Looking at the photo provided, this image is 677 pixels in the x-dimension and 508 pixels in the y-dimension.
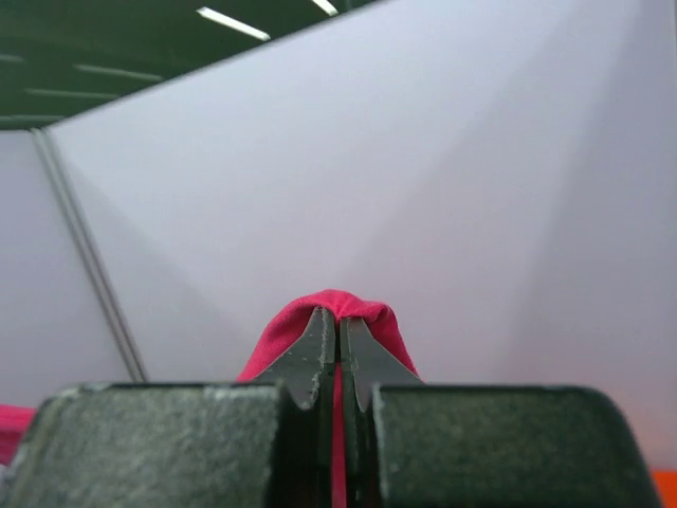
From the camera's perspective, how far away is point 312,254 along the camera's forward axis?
0.83 meters

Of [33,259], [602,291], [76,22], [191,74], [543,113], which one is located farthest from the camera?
[76,22]

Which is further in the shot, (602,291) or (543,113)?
(602,291)

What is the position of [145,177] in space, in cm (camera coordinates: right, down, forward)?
(-42.6, -17.5, 88.9)

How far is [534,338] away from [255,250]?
0.57 metres

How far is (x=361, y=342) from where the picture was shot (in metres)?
0.10

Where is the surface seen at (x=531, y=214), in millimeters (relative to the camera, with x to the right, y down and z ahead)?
(317, -74, 692)

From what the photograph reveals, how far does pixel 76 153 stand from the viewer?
92.9 cm

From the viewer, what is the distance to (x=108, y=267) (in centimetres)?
100.4

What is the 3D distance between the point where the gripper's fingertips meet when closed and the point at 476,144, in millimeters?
616

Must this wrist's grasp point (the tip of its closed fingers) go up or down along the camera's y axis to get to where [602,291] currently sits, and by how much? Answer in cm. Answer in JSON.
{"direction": "down", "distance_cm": 3.7}

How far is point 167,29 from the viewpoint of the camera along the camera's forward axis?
10.364 ft

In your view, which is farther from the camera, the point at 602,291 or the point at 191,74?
the point at 191,74

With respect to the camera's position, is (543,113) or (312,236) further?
(312,236)

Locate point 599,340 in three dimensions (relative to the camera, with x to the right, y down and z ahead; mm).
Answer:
(452, 144, 722)

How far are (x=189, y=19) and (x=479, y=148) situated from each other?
3.29 metres

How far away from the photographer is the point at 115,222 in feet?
3.13

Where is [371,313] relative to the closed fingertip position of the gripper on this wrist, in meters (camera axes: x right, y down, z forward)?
(0.012, 0.000, -0.007)

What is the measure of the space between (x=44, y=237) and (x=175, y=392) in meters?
1.10

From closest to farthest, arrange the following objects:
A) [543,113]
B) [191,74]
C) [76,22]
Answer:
[543,113], [191,74], [76,22]

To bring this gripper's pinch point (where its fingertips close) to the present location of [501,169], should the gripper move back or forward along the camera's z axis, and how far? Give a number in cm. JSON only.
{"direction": "forward", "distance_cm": 53.6}

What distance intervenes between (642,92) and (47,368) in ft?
3.96

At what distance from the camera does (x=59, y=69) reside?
3.04 metres

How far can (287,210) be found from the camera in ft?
2.68

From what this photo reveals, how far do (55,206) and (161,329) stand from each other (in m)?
0.37

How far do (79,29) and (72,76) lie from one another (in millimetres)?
393

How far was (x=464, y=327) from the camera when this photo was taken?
788 millimetres
